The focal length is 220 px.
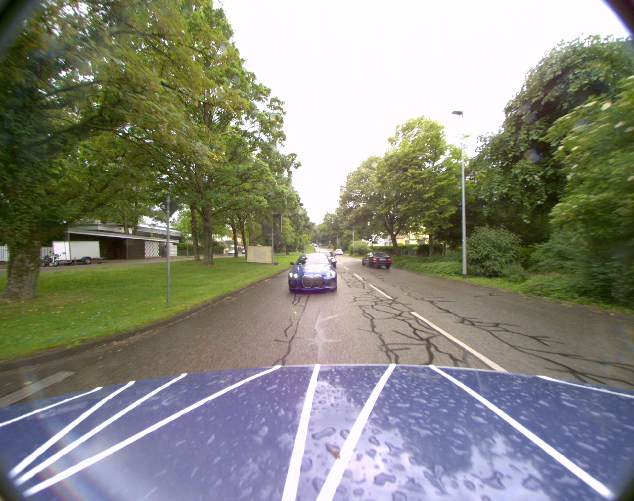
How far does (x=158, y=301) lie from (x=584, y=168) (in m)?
12.9

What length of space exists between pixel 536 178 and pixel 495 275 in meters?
4.84

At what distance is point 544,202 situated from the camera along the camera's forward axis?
12634 millimetres

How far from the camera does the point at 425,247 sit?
25196mm

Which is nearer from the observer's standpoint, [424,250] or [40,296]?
[40,296]

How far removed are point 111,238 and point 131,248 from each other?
2394 millimetres

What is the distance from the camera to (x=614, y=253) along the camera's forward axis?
5.48 m

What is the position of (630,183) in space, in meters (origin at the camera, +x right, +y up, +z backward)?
(6.72, 1.50, -4.79)

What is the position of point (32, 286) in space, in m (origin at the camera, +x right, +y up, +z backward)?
(-7.73, -0.91, -6.01)

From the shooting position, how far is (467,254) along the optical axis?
39.0 ft

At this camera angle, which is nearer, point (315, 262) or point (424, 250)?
point (315, 262)

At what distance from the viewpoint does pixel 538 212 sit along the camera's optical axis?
13.0 metres

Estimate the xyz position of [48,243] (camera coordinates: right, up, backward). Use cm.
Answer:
(-761, 28, -629)

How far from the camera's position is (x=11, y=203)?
18.3 feet

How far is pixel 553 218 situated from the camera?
6.03m

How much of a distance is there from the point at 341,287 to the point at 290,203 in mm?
8231

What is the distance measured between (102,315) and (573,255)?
1412 centimetres

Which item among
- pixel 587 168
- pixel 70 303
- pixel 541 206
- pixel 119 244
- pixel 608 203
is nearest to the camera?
pixel 608 203

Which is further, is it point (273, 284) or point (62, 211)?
point (273, 284)

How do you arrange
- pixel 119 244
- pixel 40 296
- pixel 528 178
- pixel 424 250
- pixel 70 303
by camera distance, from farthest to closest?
1. pixel 119 244
2. pixel 424 250
3. pixel 528 178
4. pixel 40 296
5. pixel 70 303

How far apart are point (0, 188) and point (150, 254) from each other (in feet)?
115

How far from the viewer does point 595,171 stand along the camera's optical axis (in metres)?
5.60

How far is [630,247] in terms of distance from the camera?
5.24m
